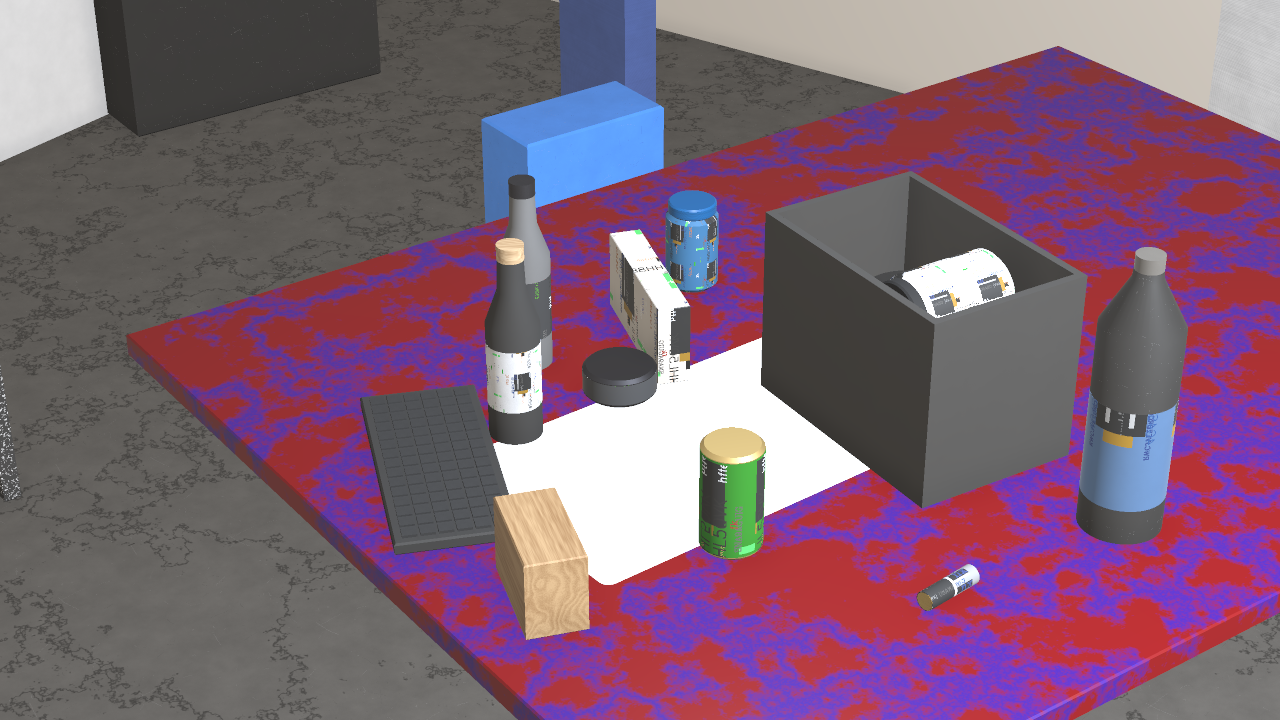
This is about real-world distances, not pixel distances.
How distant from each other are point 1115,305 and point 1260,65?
64.38 inches

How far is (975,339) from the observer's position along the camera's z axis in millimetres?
2342

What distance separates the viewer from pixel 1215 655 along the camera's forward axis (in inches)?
138.47

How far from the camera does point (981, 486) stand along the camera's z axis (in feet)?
8.03

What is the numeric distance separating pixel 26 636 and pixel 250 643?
13.80 inches

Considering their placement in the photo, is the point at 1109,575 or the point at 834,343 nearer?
the point at 1109,575

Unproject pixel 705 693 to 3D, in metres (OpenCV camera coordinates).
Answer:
(0.061, 0.310, 2.142)

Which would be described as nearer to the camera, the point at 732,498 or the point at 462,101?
the point at 732,498

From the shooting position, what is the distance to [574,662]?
7.162 ft

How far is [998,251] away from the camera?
249.6 cm

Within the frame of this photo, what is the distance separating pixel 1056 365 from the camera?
242.6 centimetres

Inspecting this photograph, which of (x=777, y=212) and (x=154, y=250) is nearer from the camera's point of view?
(x=777, y=212)

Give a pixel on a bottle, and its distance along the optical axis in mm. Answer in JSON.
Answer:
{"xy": [513, 352], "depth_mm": 2463}

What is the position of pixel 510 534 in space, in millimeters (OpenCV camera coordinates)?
(-125, 168, 2217)

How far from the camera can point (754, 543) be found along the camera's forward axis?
2325 mm

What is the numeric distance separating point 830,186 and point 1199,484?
810 mm

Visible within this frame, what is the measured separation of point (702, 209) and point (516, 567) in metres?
0.71

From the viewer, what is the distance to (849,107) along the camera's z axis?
532.5cm

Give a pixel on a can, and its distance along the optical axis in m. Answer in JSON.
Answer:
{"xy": [619, 377], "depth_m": 2.578}
